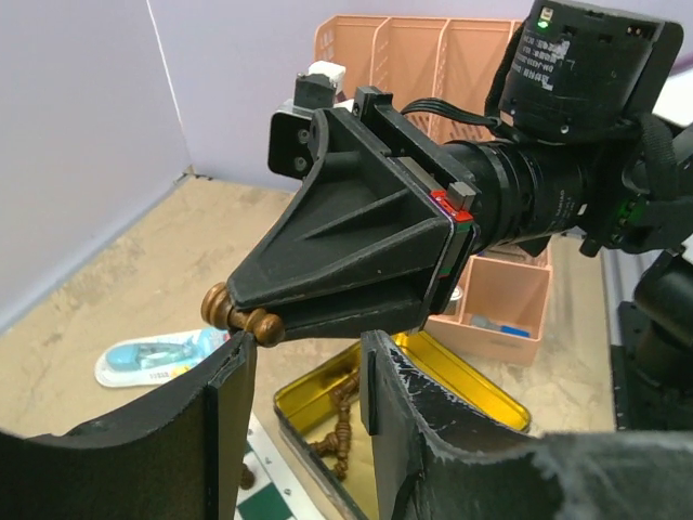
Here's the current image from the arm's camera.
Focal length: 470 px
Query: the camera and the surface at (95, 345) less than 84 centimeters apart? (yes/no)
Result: Yes
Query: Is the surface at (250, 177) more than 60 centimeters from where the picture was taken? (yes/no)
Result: Yes
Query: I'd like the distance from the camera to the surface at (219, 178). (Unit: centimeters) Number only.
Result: 93.4
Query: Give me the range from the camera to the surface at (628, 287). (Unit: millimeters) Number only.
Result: 599
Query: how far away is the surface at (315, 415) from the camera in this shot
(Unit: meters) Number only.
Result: 0.463
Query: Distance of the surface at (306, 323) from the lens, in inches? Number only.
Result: 6.5
